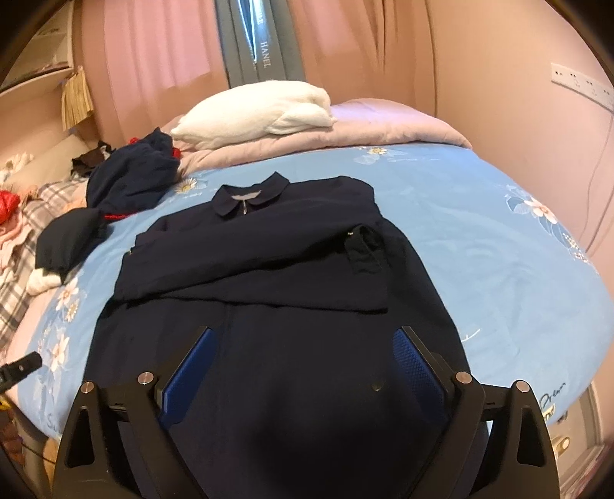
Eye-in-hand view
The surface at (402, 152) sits 59.5 cm from the camera.
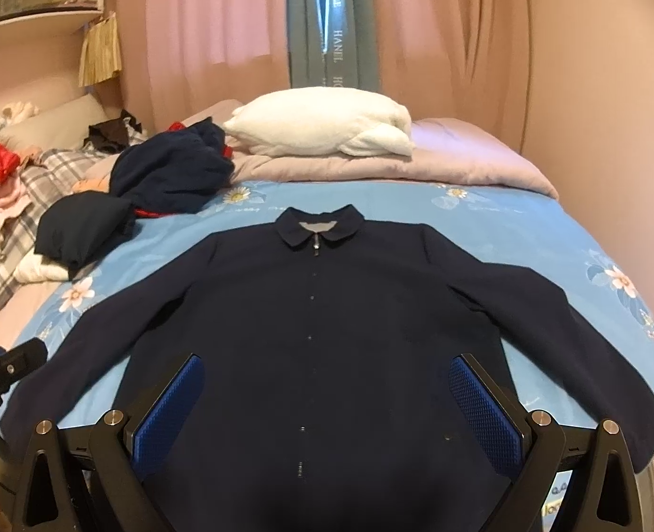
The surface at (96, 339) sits 34.0 cm from the camera.
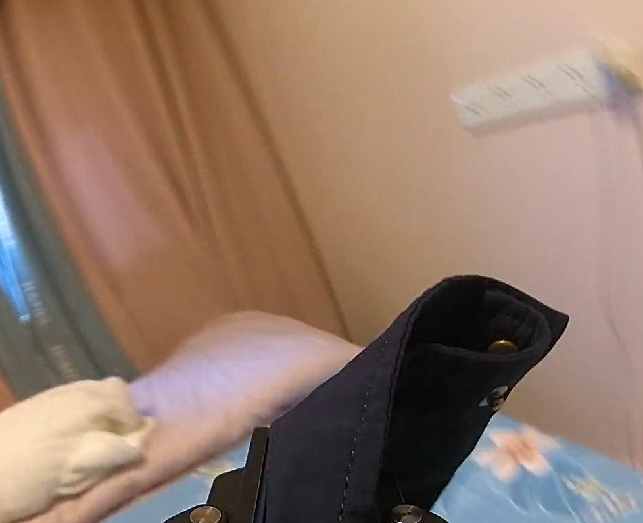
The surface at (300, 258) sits 160.0 cm from the camera.
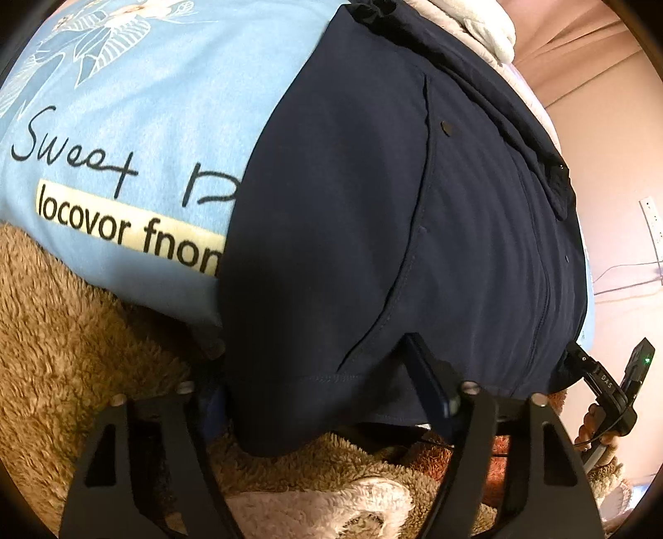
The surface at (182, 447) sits 4.5 cm from the camera.
